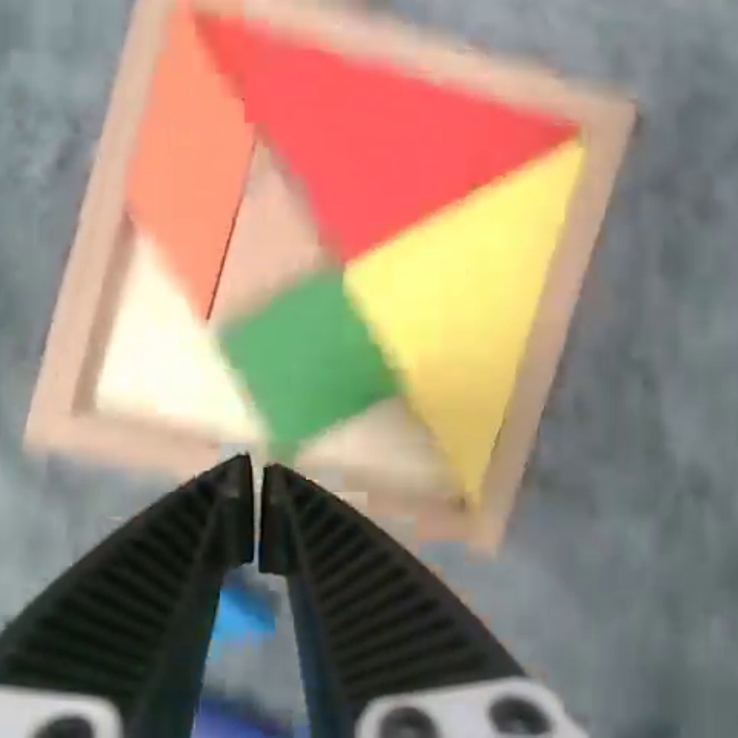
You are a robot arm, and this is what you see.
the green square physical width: 3.3 cm
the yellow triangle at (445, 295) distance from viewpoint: 17.5 cm
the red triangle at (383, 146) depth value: 17.2 cm
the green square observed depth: 17.3 cm
